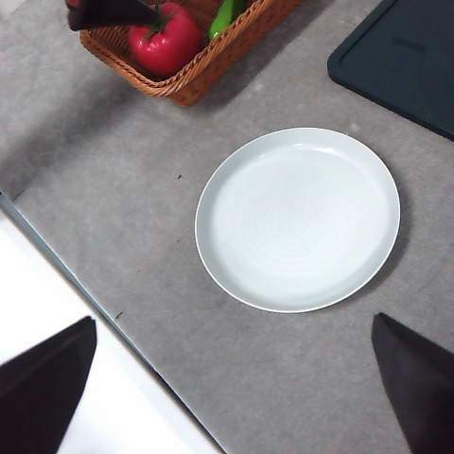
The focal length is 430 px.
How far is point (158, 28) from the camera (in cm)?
47.6
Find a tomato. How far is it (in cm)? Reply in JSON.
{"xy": [165, 43], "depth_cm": 47.7}
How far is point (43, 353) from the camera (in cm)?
9.8
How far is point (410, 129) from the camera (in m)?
0.41
